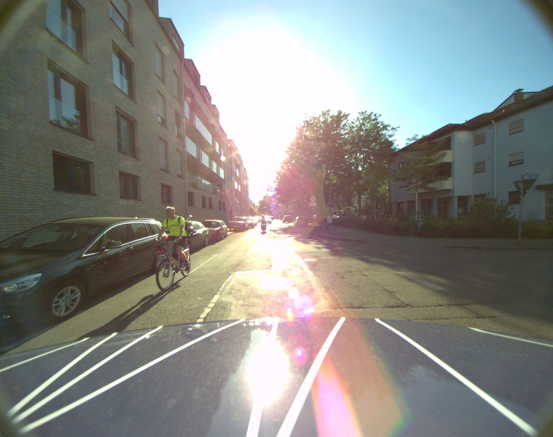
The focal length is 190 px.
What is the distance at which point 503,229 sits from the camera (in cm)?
968

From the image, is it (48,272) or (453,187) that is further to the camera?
(453,187)

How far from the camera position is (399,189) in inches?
1067

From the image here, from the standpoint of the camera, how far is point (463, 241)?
29.5 feet

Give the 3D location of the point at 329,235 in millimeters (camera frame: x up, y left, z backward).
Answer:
(-1015, -3714, -13752)

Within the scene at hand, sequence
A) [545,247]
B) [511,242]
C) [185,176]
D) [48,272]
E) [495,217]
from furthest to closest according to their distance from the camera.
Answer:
[185,176], [495,217], [511,242], [545,247], [48,272]

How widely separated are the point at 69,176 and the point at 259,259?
8937mm

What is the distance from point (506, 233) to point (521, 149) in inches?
504

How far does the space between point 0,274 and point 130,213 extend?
7.51m

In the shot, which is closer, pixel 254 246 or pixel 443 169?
pixel 254 246

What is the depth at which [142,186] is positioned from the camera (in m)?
10.4

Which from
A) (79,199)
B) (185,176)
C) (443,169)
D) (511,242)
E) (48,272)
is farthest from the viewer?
(443,169)

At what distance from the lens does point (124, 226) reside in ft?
15.6

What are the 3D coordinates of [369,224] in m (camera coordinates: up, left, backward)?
(-0.34, -7.49, -15.89)

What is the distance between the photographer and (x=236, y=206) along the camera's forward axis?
37.4m

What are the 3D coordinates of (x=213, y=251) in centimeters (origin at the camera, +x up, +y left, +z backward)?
(-157, 325, -991)

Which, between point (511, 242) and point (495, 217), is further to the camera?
point (495, 217)

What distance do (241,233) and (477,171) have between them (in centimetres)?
2468

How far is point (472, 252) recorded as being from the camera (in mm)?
7188

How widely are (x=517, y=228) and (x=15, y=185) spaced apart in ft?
64.7

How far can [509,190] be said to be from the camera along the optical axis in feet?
56.5

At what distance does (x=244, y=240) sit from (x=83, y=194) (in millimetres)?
8533

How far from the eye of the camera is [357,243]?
32.9ft
